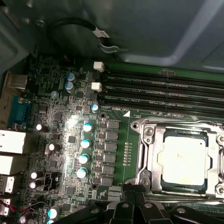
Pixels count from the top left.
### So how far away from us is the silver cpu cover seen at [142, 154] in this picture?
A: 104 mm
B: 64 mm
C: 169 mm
C

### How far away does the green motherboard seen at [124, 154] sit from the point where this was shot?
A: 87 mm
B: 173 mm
B

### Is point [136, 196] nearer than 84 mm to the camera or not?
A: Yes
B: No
B

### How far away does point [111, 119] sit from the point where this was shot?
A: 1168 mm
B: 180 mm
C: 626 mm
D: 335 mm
B

